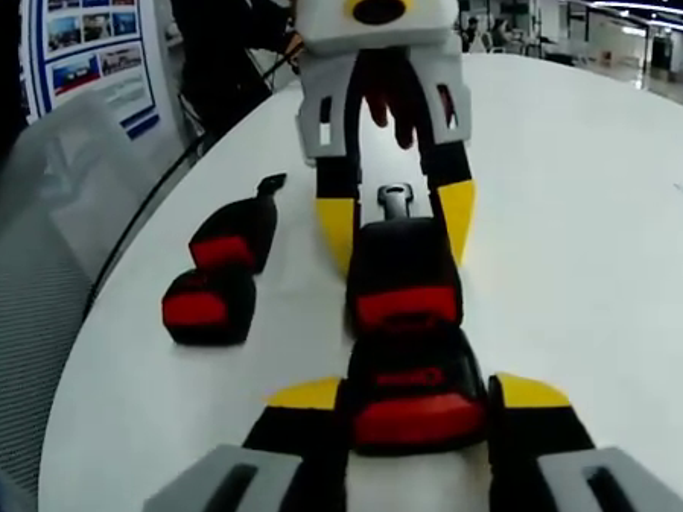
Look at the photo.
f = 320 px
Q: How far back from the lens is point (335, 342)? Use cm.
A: 15.6 centimetres
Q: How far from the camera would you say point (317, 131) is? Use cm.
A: 16.2 centimetres
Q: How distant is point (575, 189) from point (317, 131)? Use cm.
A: 21.7 centimetres
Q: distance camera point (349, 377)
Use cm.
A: 11.6 centimetres
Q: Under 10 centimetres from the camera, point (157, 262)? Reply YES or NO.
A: NO
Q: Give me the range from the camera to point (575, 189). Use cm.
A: 21.6 centimetres
